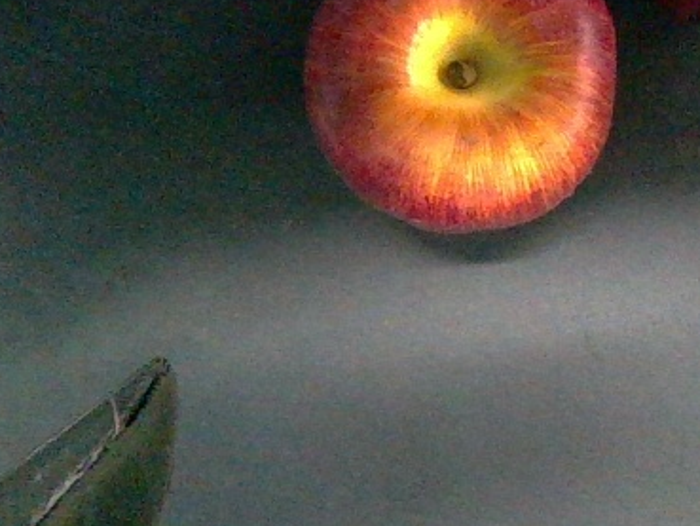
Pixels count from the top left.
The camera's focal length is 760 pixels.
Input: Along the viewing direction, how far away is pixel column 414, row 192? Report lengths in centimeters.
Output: 17.0 centimeters
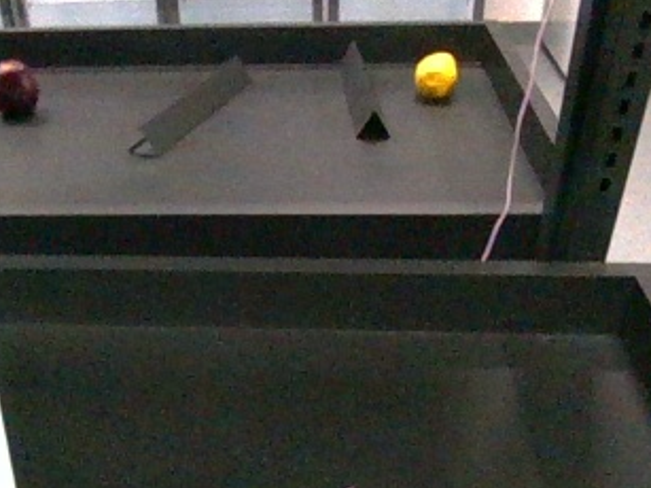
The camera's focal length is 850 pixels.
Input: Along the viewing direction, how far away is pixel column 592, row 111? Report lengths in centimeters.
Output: 83.9 centimeters
